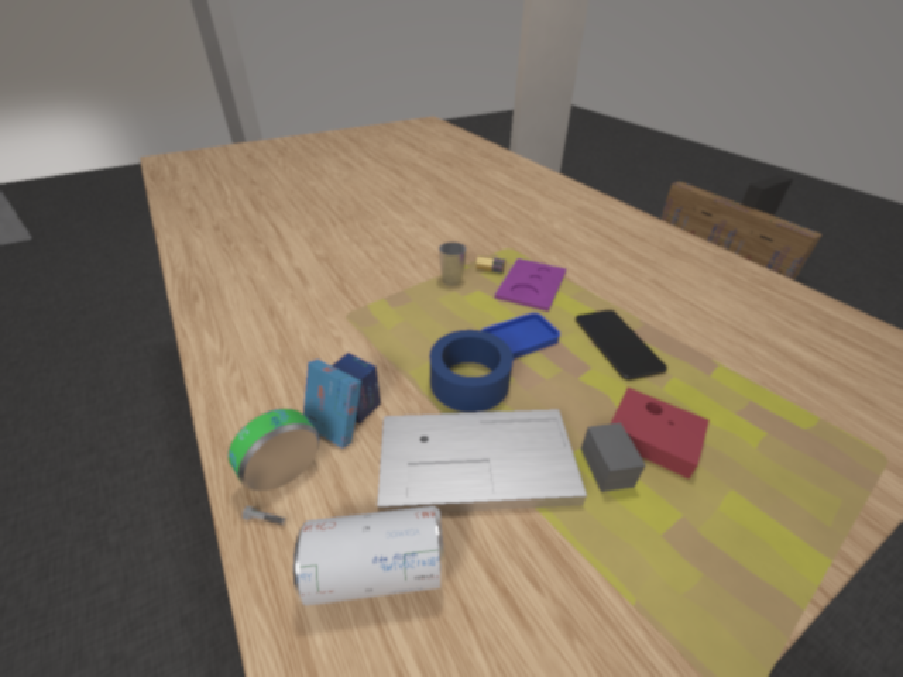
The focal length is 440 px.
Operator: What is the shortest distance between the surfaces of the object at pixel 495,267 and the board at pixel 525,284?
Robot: 1.0 cm.
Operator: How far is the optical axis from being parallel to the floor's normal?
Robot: 50°.
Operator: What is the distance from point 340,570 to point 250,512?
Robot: 14.2 cm.
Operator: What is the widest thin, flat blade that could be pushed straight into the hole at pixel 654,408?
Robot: 2.0 cm.
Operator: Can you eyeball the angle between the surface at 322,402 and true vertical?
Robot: 21°.
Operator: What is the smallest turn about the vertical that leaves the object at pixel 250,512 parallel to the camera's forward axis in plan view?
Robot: 77°.
